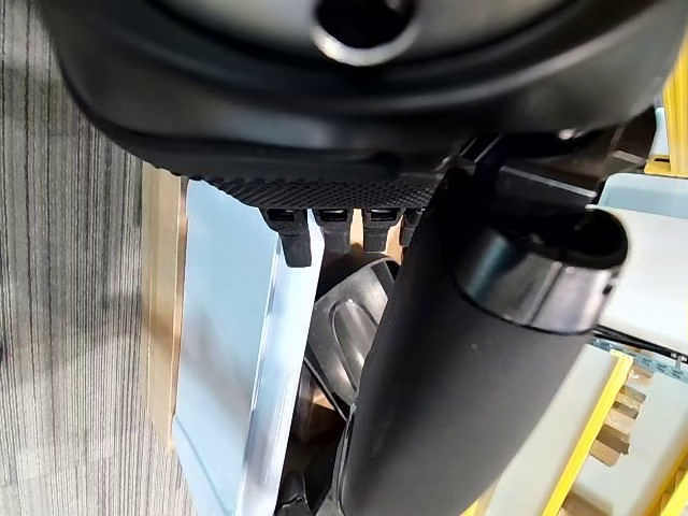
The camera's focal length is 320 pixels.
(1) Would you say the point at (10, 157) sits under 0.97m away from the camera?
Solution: yes
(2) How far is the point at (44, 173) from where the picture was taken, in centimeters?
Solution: 44.1cm
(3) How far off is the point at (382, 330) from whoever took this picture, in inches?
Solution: 3.2in
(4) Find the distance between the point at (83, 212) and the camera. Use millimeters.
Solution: 481mm
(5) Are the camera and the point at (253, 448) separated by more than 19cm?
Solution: yes
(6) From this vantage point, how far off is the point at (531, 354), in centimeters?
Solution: 5.9cm
